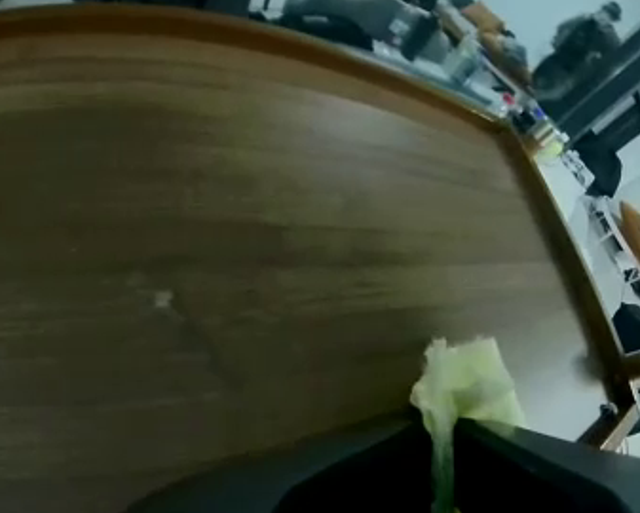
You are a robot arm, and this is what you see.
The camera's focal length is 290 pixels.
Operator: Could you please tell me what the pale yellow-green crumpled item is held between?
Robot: It is held between the two black jaws of the gripper.
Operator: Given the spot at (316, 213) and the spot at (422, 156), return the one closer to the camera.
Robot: spot at (316, 213)
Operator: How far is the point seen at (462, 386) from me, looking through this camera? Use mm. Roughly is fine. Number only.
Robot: 88
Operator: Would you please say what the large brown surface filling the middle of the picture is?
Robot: It is a wooden-looking tabletop with a raised edge.
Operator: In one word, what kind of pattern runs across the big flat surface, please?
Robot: Woodgrain
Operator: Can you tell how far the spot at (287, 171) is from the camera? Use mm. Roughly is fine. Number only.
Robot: 143
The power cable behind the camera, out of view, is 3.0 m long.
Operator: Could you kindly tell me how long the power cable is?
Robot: 3.0 m
